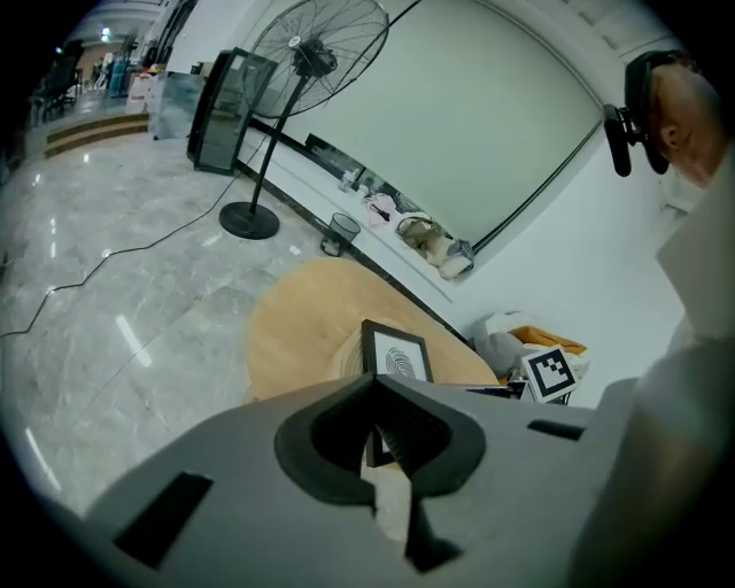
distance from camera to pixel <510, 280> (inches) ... 44.9
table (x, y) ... <299, 329>
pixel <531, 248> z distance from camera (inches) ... 38.5
